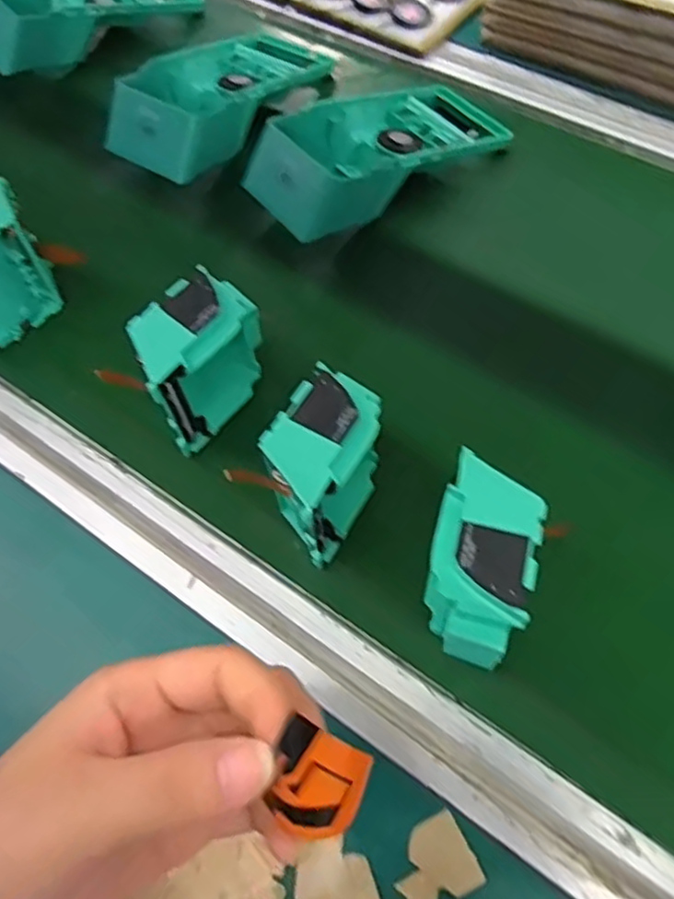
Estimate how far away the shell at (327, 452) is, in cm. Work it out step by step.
Edges: (365, 386), (285, 520)
Actual size ≈ 7.8 cm
Size in the image = √((365 - 285)² + (520 - 386)²) = 156 px
Focal length ≈ 680 px
Distance from the camera = focal length · actual size / size in the image = 680 · 7.8 / 156 = 34.0 cm
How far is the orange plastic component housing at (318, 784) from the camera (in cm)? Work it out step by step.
Edges: (335, 736), (293, 837)
Actual size ≈ 2.8 cm
Size in the image = √((335 - 293)² + (837 - 736)²) = 109 px
Distance from the camera = focal length · actual size / size in the image = 680 · 2.8 / 109 = 17.5 cm
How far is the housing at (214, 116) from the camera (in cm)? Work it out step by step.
Edges: (113, 153), (298, 43)
Actual size ≈ 16.3 cm
Size in the image = √((298 - 113)² + (153 - 43)²) = 215 px
Distance from the camera = focal length · actual size / size in the image = 680 · 16.3 / 215 = 51.6 cm
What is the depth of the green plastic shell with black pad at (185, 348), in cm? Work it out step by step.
Edges: (151, 398), (258, 308)
Actual size ≈ 7.8 cm
Size in the image = √((258 - 151)² + (398 - 308)²) = 140 px
Distance from the camera = focal length · actual size / size in the image = 680 · 7.8 / 140 = 37.9 cm
